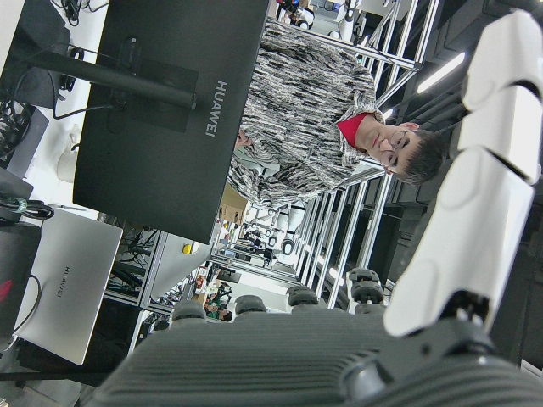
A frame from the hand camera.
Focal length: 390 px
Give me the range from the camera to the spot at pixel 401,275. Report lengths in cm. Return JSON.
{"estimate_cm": 10.8}
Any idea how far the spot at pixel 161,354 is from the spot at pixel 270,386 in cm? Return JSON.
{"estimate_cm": 3.0}
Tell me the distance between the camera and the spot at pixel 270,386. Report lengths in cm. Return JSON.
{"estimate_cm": 9.5}
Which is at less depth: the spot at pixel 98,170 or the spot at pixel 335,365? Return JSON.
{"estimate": "spot at pixel 335,365"}
